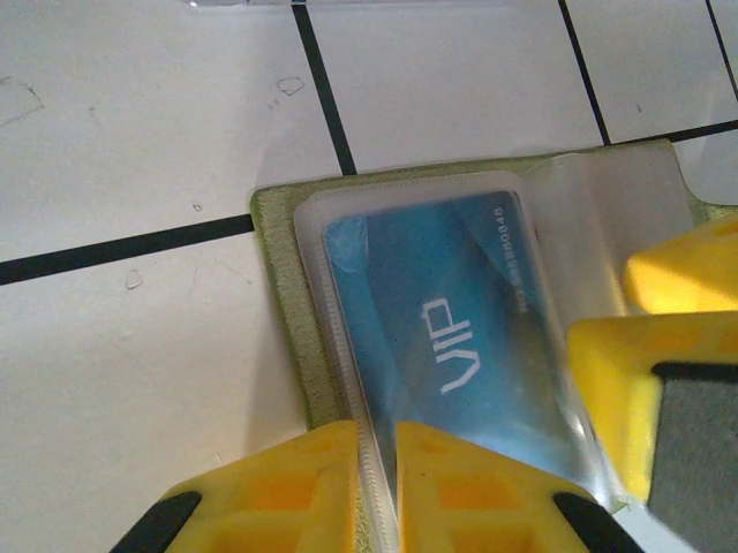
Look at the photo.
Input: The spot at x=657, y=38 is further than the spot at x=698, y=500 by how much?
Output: Seen from the camera, the spot at x=657, y=38 lies further off than the spot at x=698, y=500 by about 9.6 centimeters.
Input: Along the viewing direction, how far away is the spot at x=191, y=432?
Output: In this image, the depth of the spot at x=191, y=432 is roughly 8.7 centimeters.
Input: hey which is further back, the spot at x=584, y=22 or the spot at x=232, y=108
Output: Of the two, the spot at x=584, y=22 and the spot at x=232, y=108, the farther is the spot at x=584, y=22.
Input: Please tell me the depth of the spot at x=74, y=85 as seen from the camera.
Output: Along the camera's viewing axis, the spot at x=74, y=85 is 8.7 centimeters out.
